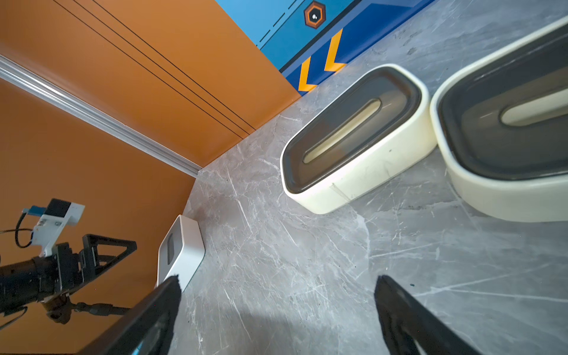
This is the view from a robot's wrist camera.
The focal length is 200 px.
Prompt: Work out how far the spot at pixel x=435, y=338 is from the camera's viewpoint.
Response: 6.2cm.

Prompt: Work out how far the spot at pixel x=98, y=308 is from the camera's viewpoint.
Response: 50.2cm.

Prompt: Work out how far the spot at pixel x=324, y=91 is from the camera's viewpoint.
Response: 46.3cm.

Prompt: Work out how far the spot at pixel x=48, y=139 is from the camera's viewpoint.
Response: 63.0cm.

